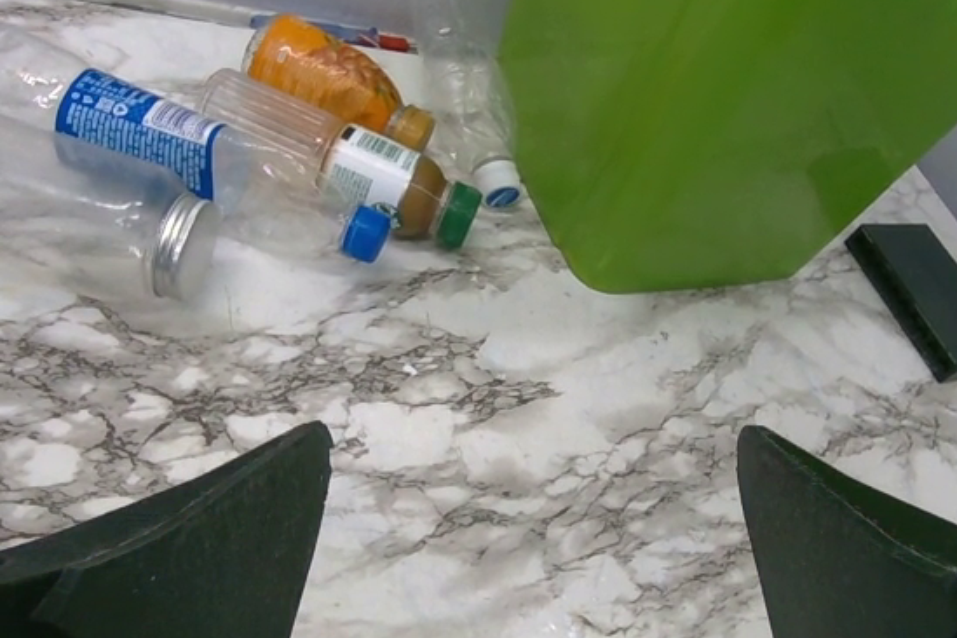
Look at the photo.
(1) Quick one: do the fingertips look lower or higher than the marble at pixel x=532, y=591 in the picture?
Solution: Higher
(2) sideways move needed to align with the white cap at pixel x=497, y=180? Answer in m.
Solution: 0.038 meters left
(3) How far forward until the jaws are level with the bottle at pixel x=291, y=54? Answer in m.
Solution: Roughly 0.331 meters
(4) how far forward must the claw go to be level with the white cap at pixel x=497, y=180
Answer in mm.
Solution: Roughly 314 millimeters
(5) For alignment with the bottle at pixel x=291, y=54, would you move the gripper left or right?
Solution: Left
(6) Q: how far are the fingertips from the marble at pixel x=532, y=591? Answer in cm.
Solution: Roughly 22.2 centimeters
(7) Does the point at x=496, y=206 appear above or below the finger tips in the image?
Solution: Above
